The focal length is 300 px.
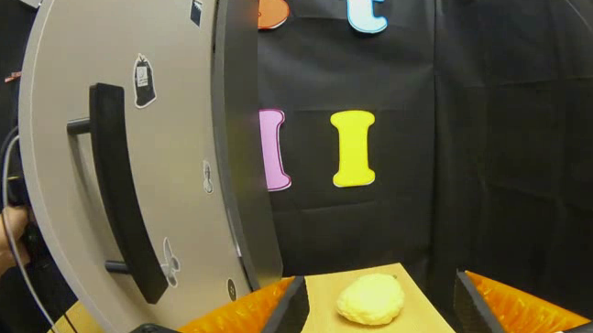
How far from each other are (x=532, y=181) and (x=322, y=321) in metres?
0.72

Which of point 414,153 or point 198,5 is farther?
point 414,153

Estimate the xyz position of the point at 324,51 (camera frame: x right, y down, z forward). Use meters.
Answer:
(0.085, -0.467, 0.989)

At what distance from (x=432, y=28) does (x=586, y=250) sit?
1.08 meters

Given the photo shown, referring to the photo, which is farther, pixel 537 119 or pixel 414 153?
pixel 414 153

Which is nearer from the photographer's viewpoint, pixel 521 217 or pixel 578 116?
pixel 578 116

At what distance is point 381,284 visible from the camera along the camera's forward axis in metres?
0.68

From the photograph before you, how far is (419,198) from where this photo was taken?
3.605 feet

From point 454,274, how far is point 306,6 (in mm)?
1327

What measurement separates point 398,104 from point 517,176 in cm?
53.3

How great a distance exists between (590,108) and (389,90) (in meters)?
0.71

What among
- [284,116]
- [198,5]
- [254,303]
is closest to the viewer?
[254,303]

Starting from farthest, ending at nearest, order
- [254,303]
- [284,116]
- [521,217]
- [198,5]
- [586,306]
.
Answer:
[284,116], [521,217], [586,306], [198,5], [254,303]

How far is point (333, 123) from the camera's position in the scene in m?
1.03

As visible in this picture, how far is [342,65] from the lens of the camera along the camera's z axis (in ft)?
3.29

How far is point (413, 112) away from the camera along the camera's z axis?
1.04 meters

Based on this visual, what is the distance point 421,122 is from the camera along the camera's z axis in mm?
1049

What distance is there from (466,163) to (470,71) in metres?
0.37

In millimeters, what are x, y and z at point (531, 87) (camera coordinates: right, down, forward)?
(635, -249, 597)

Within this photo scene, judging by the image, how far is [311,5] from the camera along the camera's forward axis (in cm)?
95.7

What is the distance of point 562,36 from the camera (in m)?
0.45

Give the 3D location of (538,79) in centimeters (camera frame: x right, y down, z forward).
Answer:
(64.1, -27.0, 56.7)

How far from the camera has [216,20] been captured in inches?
16.71
